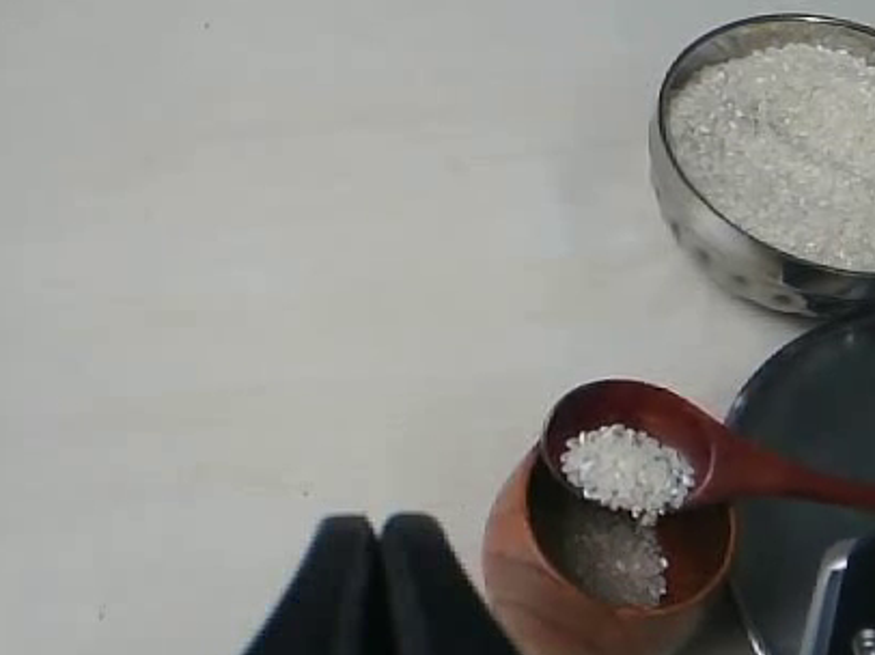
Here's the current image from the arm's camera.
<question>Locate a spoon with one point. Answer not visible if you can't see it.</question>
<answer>(757, 470)</answer>
